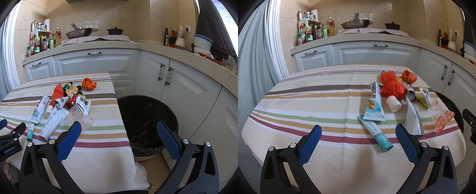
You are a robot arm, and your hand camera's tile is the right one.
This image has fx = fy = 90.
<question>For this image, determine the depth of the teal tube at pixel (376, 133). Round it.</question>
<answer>14 cm, roughly.</answer>
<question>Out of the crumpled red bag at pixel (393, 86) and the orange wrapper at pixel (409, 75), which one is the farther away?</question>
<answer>The orange wrapper, by depth.</answer>
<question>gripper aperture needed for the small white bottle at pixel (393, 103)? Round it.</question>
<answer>I'd estimate 3 cm.</answer>
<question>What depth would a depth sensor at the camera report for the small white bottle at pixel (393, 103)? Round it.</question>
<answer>That's 18 cm.</answer>
